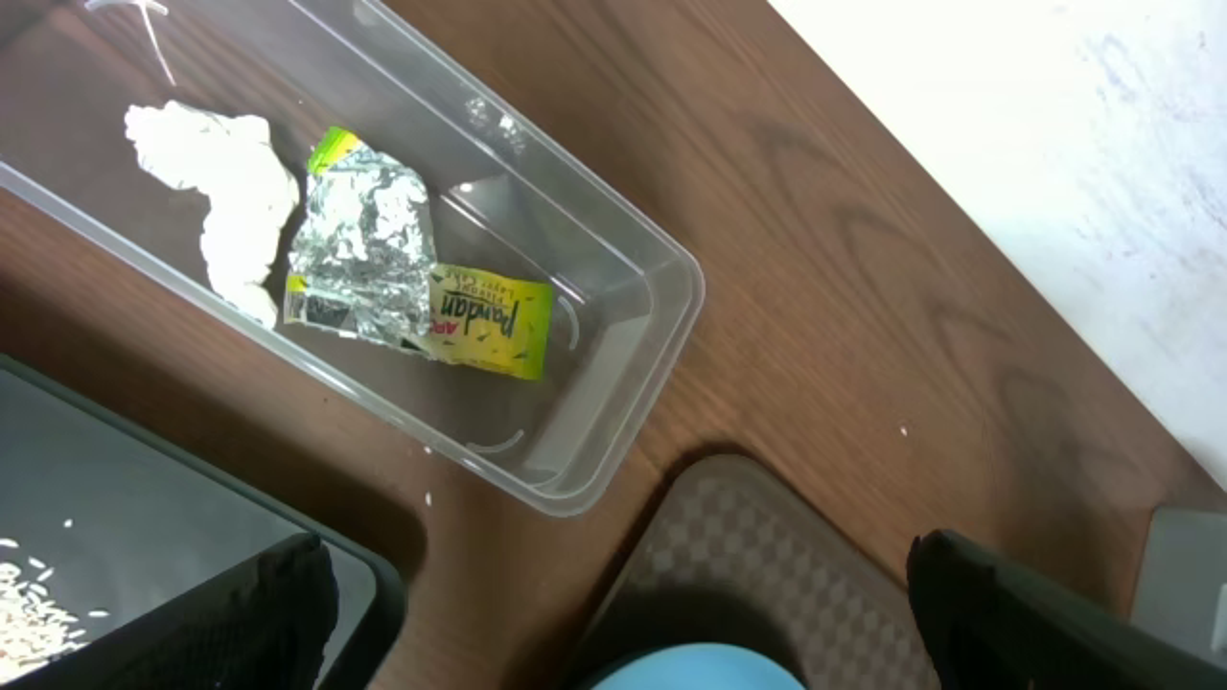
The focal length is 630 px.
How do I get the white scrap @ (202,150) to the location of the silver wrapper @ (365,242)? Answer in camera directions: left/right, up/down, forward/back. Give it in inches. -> right by 2.4; down by 1.4; forward by 1.0
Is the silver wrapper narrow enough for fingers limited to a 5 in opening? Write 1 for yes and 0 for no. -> 1
